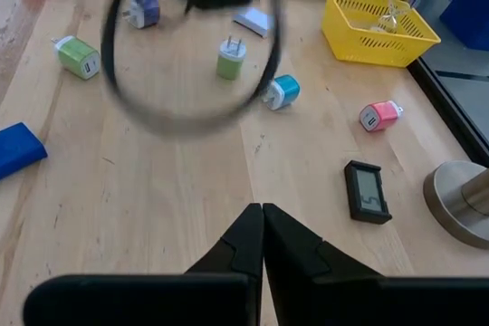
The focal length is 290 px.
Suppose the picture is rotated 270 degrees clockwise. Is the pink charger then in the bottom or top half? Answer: top
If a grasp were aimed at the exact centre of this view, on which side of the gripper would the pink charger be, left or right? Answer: right
